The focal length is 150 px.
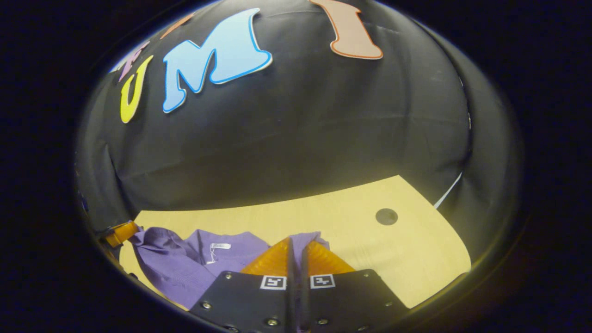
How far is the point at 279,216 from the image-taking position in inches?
13.18

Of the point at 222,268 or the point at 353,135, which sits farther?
the point at 353,135

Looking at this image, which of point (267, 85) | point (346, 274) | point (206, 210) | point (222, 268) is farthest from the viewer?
point (206, 210)

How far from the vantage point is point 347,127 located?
1.028 feet

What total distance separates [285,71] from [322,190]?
13.55 inches

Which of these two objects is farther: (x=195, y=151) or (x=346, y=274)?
(x=195, y=151)

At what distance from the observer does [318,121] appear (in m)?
0.304

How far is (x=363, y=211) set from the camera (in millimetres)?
298

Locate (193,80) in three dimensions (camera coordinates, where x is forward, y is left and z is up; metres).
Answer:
(0.226, 0.250, 0.247)

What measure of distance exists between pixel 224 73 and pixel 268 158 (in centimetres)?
25.5

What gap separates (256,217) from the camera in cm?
33.9

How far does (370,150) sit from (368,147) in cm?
1.1

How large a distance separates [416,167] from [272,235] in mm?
449

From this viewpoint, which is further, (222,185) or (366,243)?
(222,185)

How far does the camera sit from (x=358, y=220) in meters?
0.278

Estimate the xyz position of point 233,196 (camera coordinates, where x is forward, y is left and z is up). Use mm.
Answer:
(390, 180, -82)

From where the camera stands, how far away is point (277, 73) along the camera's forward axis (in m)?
0.242

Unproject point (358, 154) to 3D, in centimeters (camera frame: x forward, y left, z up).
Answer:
(34.9, -15.6, 4.7)

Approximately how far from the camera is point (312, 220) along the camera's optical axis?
306mm

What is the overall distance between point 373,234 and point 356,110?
0.989 feet

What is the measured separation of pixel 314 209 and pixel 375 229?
15.0cm

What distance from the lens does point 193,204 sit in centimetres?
40.4

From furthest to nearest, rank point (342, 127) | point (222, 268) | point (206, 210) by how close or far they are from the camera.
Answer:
point (206, 210)
point (342, 127)
point (222, 268)
